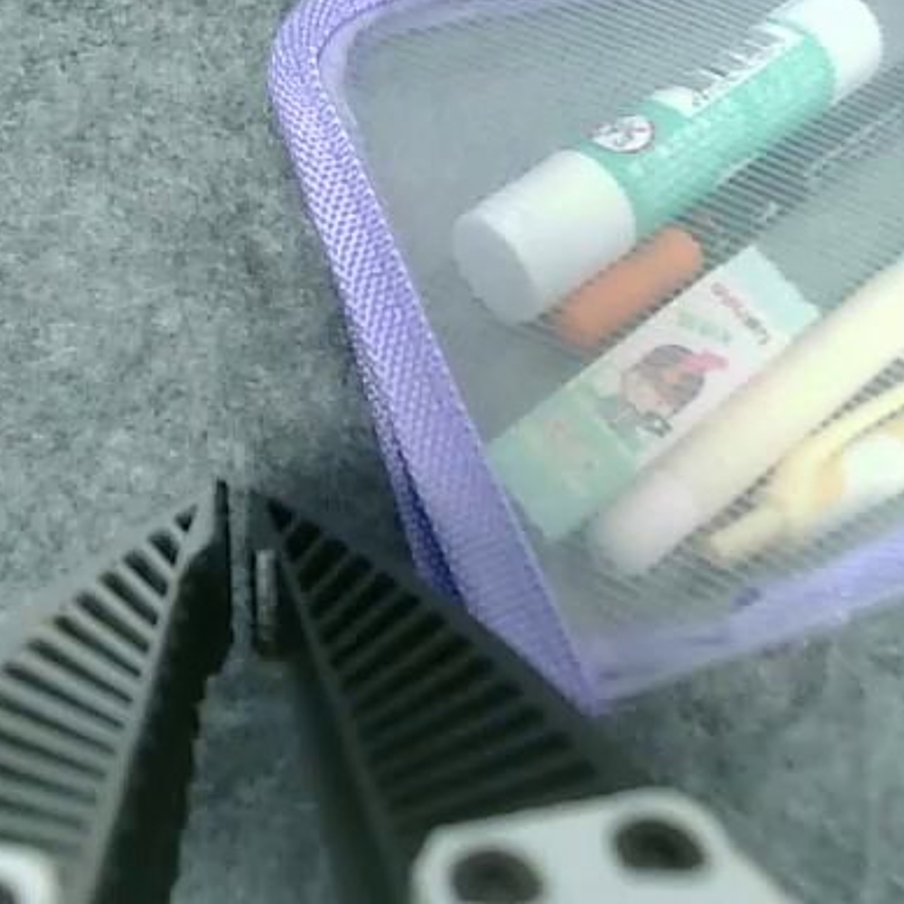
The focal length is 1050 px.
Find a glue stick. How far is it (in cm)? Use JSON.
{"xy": [667, 145], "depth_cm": 18.3}
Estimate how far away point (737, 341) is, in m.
0.17
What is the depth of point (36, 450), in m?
0.16
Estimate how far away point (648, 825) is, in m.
0.07
